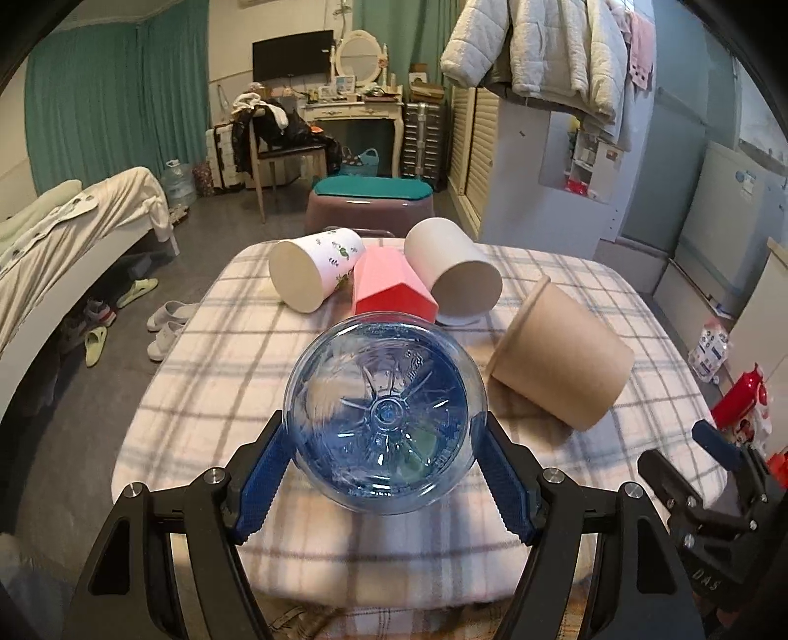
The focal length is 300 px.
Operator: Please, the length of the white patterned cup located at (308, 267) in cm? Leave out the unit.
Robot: 8.9
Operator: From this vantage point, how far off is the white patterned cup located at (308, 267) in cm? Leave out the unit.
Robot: 24.8
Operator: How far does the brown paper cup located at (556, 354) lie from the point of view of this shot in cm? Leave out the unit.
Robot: 16.4
